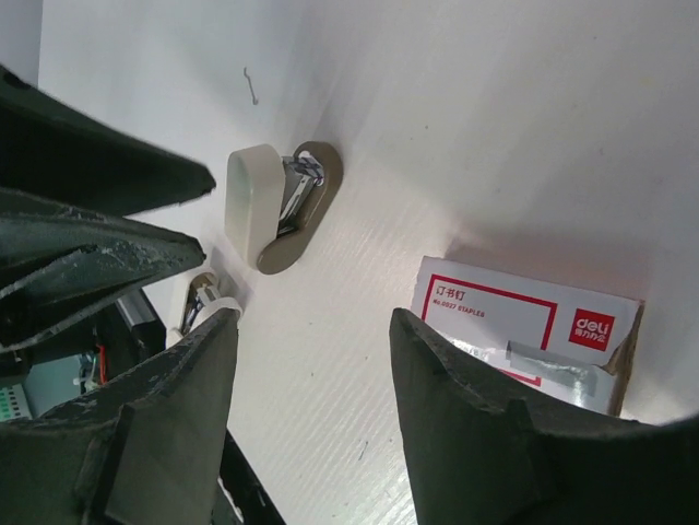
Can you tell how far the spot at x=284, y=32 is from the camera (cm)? 22.2 centimetres
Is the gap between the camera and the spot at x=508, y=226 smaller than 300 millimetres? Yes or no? Yes
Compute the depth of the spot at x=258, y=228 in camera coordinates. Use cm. 20.1 centimetres
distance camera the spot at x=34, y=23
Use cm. 50.0 centimetres
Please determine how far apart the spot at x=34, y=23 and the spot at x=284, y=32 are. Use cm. 45.5 centimetres
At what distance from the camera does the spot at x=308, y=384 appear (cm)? 24.5 centimetres
